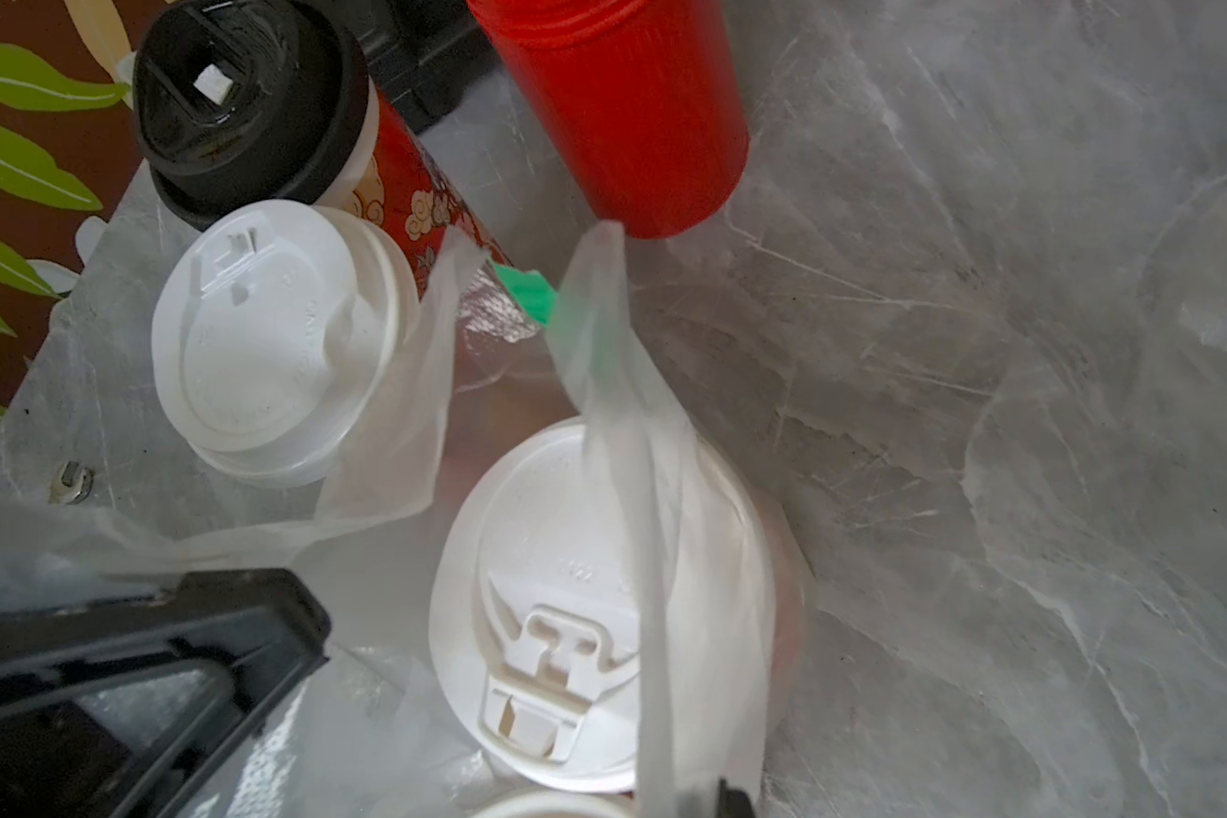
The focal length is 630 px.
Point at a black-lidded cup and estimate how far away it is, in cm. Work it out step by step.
Pixel: (244, 95)
Edge pixels: (198, 228), (384, 100)
Size in pixels = sqrt((384 - 198)**2 + (228 - 100)**2) = 226 px
Actual size ~ 7.8 cm
Depth = focal length * actual size / size in pixels = 630 * 7.8 / 226 = 21.7 cm
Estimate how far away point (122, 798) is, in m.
0.105
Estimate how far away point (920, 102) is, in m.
0.351
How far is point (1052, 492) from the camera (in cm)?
29.8
